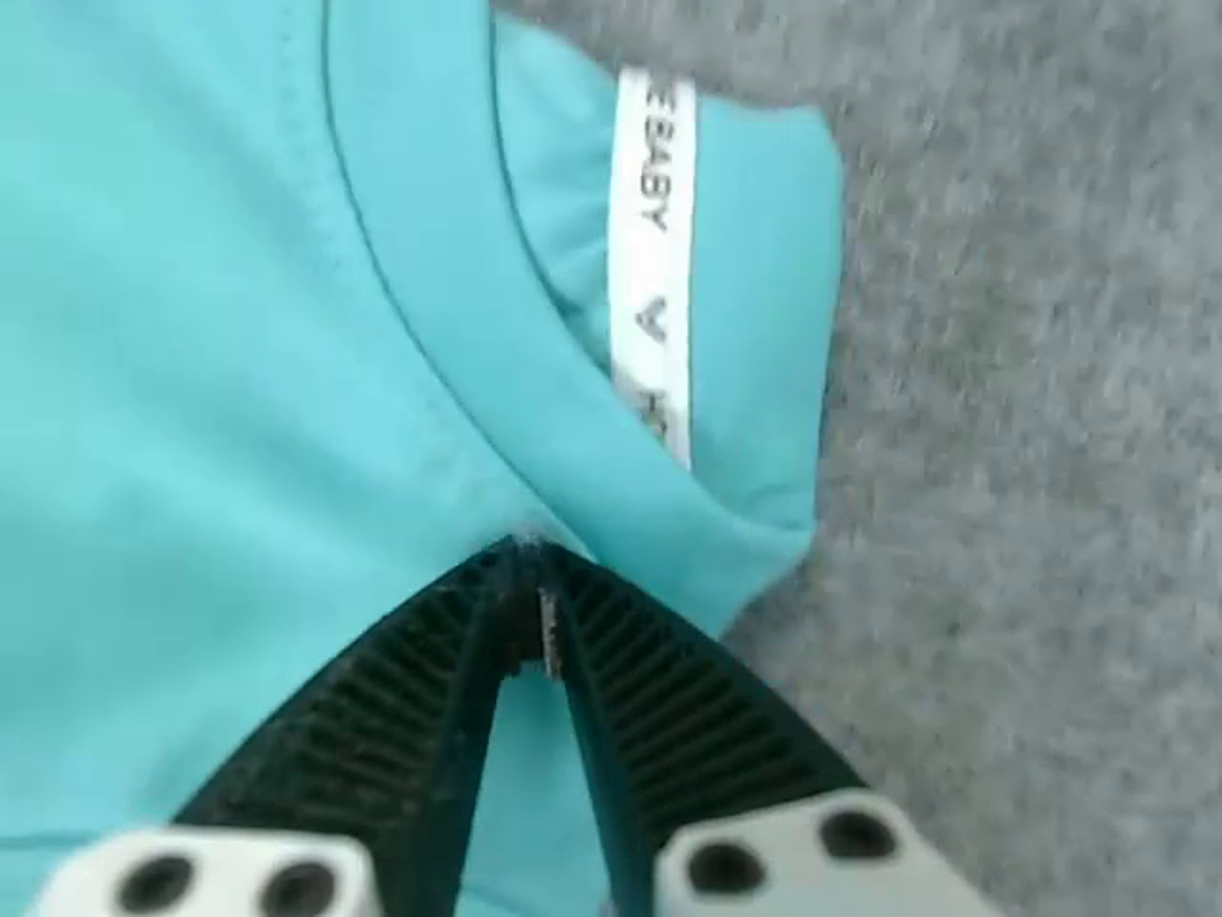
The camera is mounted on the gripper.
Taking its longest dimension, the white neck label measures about 53 millimetres.
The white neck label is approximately 13 millimetres in width.
